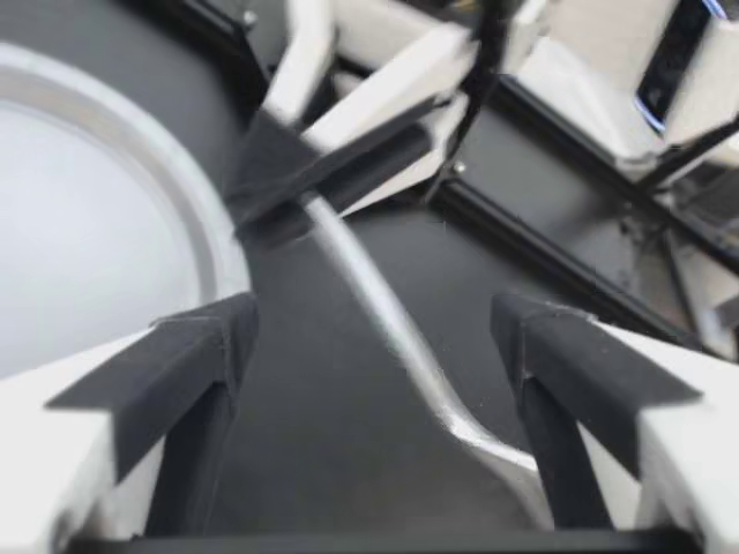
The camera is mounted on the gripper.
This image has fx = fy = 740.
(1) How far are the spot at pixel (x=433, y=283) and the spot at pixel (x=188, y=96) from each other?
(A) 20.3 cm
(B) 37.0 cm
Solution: A
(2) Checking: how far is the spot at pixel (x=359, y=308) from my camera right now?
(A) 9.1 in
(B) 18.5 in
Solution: B
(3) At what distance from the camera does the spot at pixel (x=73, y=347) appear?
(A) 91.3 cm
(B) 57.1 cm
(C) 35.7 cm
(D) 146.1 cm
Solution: C
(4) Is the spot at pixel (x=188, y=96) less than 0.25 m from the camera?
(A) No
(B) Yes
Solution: A
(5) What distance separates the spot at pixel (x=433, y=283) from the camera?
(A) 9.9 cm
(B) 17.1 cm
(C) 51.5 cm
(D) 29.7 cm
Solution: C
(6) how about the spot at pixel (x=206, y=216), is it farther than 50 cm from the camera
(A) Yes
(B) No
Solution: B
